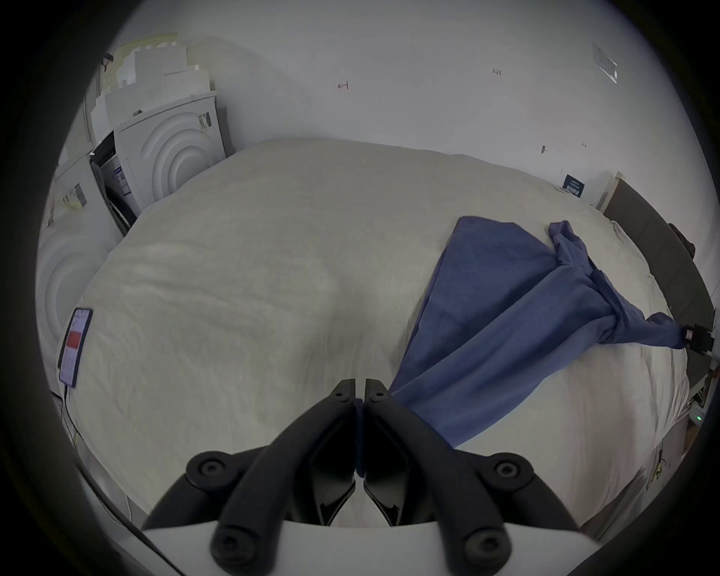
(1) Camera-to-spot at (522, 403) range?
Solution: 15.8 cm
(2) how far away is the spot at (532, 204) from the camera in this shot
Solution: 46.7 cm
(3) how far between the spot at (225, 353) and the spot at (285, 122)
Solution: 106.7 cm
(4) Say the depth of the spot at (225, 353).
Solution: 18.6 cm
